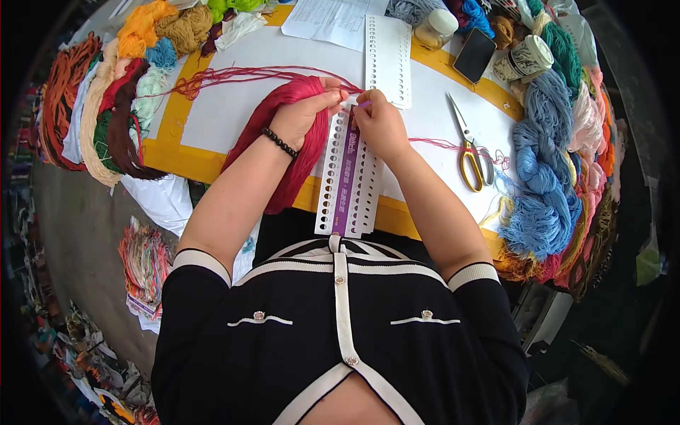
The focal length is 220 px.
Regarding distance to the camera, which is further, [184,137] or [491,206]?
[491,206]

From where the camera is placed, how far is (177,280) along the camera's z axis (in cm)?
21.2

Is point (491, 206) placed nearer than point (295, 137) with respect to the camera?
No

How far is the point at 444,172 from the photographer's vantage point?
40.8 cm

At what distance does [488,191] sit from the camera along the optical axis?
414 mm

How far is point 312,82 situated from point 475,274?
14.51 inches

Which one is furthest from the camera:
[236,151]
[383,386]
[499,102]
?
[499,102]

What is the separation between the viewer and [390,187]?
40.7 centimetres

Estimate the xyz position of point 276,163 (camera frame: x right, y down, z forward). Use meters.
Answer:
(-0.087, -0.073, 0.304)

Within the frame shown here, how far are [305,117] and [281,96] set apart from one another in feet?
0.157

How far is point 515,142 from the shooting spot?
40.5 centimetres

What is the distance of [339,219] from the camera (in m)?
0.396

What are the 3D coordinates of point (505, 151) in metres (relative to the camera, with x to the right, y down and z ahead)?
(0.419, -0.155, 0.410)

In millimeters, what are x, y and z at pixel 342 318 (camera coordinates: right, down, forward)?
(6, 112, 218)

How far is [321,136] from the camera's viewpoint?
1.079 ft

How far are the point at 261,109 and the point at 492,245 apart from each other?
57.0cm

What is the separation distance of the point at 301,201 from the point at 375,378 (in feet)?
1.038

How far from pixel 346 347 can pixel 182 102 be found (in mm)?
555

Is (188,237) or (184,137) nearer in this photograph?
(188,237)

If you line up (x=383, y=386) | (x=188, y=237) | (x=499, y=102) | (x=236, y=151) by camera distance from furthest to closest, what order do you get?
(x=499, y=102) → (x=236, y=151) → (x=188, y=237) → (x=383, y=386)

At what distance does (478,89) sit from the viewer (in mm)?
386

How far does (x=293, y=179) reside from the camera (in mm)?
350

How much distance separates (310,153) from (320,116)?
0.061 metres
